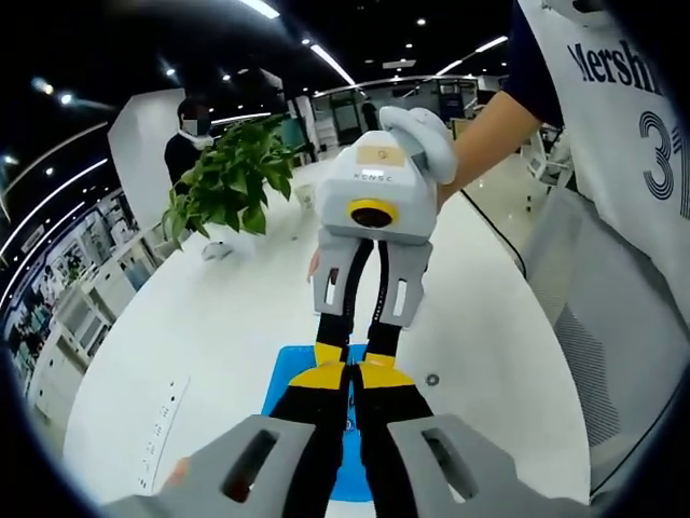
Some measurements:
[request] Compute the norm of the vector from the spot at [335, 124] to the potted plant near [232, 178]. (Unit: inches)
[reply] Approximately 236.3 inches.
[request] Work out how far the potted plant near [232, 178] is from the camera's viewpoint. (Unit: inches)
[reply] Approximately 16.4 inches.
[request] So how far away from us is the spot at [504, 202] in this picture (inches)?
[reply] Approximately 85.9 inches.
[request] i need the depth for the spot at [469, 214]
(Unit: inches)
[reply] Approximately 20.1 inches.
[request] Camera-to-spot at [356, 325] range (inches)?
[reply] Approximately 12.8 inches.
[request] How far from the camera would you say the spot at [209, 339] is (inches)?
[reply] Approximately 13.9 inches.
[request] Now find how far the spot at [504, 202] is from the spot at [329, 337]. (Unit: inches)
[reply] Approximately 111.7 inches.
